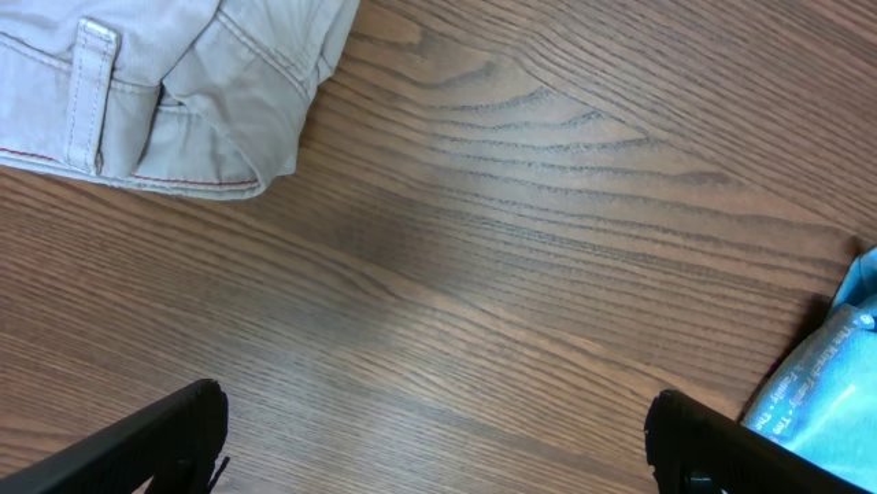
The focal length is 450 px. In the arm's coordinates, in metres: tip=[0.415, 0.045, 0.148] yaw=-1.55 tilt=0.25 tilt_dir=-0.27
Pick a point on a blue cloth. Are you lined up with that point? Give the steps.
Blue cloth: at (811, 413)
Spot straight below the gripper: (418, 249)
Error right in the image ≈ 0.235 m
Error up in the image ≈ -0.097 m
Image right, in the arm's axes = (cos(yaw), sin(yaw)) = (cos(-1.55), sin(-1.55)) = (0.021, -1.000)
Image up, in the arm's axes = (-sin(yaw), cos(yaw)) = (1.000, 0.021)
Move = error right × image right + error up × image up = 0.235 × (0.021, -1.000) + (-0.097) × (1.000, 0.021) = (-0.092, -0.237) m
Target = tip + move = (0.415, 0.045) + (-0.092, -0.237) = (0.323, -0.192) m
Distance to move = √((-0.092)² + (-0.237)²) = 0.254 m
Lined up (within 0.02 m)? 0.254 ≥ 0.02, so no
